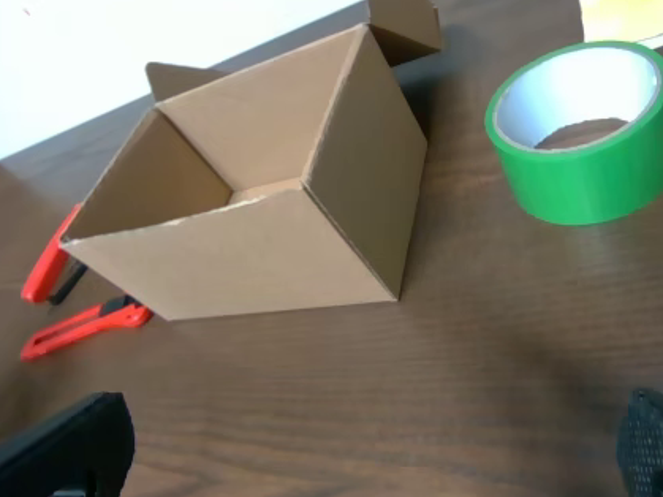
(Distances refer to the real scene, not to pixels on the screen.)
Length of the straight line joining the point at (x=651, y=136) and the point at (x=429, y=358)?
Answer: roughly 5.8 in
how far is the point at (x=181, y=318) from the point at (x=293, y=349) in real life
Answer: Close to 4.5 in.
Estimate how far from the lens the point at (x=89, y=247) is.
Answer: Roughly 12.0 in from the viewpoint.
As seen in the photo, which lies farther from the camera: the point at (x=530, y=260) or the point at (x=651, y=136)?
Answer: The more distant is the point at (x=530, y=260).
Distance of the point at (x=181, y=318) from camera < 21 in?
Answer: yes
